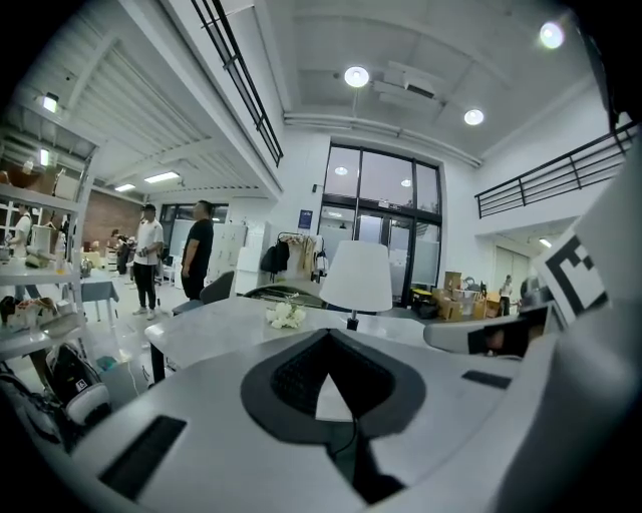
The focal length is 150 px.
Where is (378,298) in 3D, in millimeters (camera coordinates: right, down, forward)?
(141, 106, 373)

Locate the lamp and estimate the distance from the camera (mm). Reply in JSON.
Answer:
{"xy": [357, 276], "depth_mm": 382}

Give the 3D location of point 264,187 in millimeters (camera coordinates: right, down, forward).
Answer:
(-1218, -1427, 2849)

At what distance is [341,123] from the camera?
10.714 feet

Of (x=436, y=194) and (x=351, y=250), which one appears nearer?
(x=351, y=250)

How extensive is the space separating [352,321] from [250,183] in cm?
395.8

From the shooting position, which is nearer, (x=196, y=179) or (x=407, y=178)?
(x=196, y=179)

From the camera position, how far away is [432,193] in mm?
3782

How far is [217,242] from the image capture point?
308.1 centimetres

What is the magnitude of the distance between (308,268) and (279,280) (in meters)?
0.764

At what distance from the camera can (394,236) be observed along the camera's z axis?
3.810 m

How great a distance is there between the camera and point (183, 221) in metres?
3.557

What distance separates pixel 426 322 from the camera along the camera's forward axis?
270.6cm

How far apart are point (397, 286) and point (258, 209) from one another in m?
4.084

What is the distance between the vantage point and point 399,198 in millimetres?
3784

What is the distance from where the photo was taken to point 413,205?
375.2 cm

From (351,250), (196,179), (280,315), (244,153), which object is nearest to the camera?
(351,250)

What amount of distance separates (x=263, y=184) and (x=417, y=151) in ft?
14.105
